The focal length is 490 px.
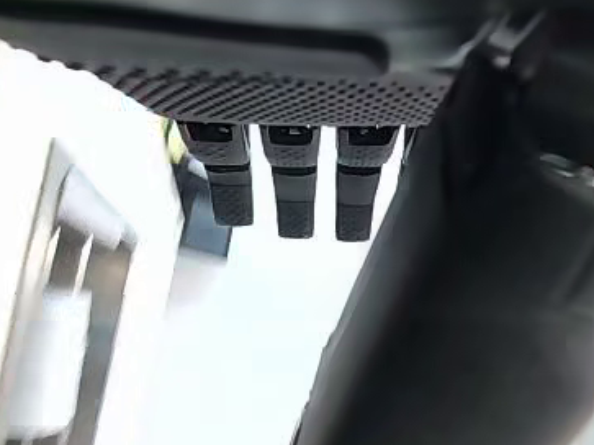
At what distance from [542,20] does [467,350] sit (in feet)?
0.12

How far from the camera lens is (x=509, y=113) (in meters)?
0.05

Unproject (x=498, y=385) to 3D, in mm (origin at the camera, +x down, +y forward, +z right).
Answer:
(19, 54, 24)

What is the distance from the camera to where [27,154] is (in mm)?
299

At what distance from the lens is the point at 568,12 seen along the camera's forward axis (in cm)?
4.8

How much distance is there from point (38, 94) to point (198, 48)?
288 millimetres

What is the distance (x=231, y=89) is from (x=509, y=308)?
0.05 meters

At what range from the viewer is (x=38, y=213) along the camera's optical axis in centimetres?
33.0

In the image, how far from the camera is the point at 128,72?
0.220ft

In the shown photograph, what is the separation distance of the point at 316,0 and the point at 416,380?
4.3cm

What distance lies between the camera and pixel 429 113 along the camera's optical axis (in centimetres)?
7.9

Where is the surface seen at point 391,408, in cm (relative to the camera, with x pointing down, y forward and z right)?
(2.3, 5.9, 1.2)

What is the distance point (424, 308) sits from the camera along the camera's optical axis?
0.176 feet

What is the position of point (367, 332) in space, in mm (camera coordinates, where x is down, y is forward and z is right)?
(14, 59, 9)

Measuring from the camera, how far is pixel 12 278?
0.30 metres

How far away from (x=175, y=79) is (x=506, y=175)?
50 millimetres

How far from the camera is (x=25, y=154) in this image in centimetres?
29.6
